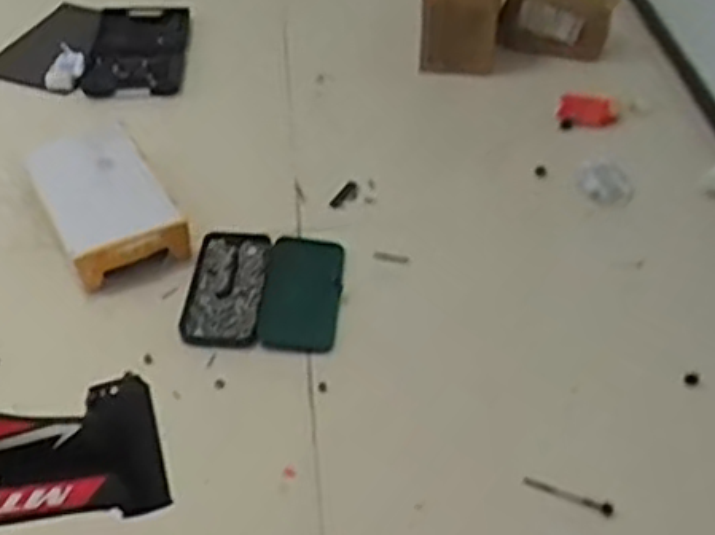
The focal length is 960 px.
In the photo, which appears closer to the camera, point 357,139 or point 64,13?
point 357,139

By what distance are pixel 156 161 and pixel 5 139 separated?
0.300 m

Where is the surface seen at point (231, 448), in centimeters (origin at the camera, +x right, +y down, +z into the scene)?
(-17.9, 25.8, 135.0)

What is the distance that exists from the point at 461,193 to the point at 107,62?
837 mm

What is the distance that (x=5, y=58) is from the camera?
2.019 meters

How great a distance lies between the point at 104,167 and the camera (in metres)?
1.629

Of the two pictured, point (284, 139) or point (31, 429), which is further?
point (284, 139)

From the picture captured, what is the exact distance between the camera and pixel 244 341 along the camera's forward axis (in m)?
1.466

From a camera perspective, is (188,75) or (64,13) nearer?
(188,75)

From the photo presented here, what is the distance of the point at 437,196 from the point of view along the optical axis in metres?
1.702

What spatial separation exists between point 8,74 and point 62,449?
1.411 meters

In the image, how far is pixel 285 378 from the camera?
142.7 centimetres

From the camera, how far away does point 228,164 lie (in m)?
1.890

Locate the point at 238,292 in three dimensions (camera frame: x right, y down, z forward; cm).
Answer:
(-19.4, 4.0, 154.2)

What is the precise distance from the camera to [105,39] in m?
2.069

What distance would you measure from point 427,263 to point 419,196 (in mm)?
138

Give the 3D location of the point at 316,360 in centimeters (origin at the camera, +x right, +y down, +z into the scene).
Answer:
(-6.3, 14.2, 145.5)

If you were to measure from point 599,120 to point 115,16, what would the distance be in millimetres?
1069

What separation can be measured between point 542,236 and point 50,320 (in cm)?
86.8

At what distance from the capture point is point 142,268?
5.061 ft

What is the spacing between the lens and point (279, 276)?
156.5cm

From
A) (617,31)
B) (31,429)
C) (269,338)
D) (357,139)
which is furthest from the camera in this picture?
(617,31)

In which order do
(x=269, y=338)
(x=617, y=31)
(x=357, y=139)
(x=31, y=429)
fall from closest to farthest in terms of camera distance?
(x=31, y=429) < (x=269, y=338) < (x=357, y=139) < (x=617, y=31)
